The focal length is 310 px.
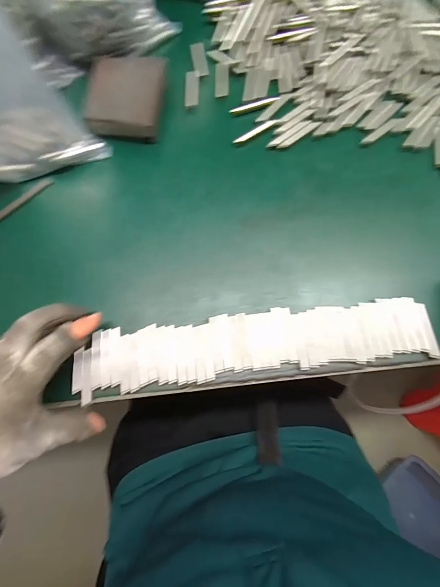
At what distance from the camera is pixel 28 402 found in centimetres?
20.8

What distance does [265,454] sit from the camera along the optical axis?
0.348m

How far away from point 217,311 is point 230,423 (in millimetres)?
234

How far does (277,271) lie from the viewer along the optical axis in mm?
293

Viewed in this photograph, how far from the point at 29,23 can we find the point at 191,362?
0.363 m

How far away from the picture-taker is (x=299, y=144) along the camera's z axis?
0.327 m

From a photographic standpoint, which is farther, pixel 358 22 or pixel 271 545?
pixel 358 22

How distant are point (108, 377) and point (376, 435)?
979mm

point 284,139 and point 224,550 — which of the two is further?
point 284,139

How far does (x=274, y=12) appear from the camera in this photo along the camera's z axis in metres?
0.350

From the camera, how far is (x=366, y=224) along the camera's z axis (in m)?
0.308

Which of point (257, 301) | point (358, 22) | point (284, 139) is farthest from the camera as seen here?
point (358, 22)

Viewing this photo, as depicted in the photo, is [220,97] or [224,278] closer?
[224,278]

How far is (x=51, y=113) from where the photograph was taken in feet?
0.965

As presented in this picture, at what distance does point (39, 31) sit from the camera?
0.312 metres

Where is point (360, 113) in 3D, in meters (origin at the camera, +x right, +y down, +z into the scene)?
(0.149, -0.192, 0.329)

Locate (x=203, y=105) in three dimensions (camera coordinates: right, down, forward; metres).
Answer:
(-0.018, -0.207, 0.340)

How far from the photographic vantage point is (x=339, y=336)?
26.4 cm

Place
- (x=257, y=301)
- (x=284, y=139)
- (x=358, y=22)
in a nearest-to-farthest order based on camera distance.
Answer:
(x=257, y=301) → (x=284, y=139) → (x=358, y=22)

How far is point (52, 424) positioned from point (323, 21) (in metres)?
0.474

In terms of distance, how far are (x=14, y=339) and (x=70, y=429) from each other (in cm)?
7.7

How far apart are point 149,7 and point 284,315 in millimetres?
360

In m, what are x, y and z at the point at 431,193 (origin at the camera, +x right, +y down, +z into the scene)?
(0.215, -0.102, 0.315)
